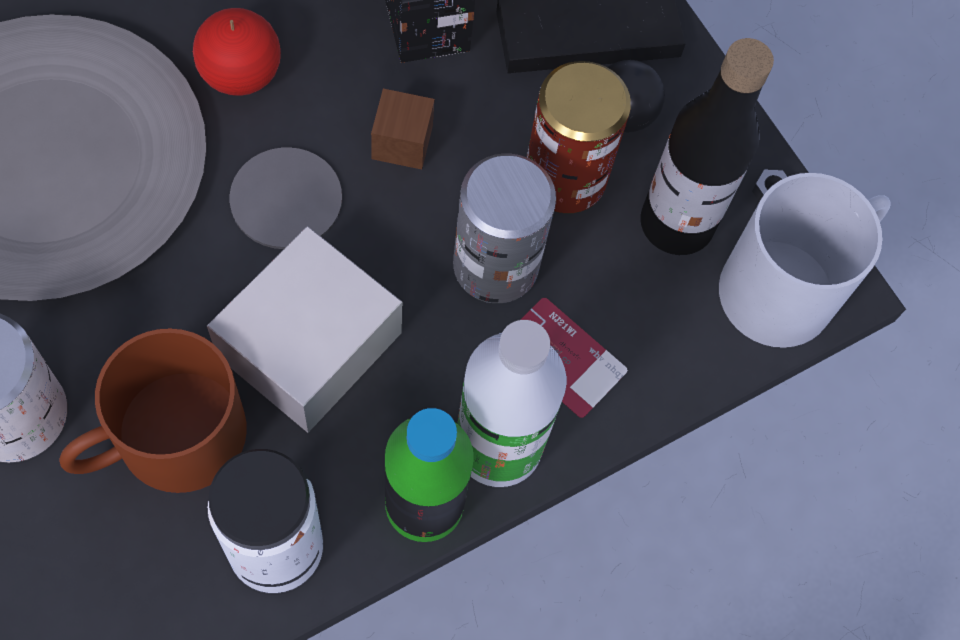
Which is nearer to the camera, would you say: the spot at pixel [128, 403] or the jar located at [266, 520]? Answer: The jar located at [266, 520].
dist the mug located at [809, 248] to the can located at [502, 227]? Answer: 0.275m.
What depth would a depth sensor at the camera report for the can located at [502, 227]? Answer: 0.926m.
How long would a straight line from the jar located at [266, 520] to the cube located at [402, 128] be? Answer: 0.354m.
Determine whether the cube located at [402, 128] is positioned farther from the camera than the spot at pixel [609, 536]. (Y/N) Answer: N.
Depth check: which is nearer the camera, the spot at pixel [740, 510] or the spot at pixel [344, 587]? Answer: The spot at pixel [344, 587].
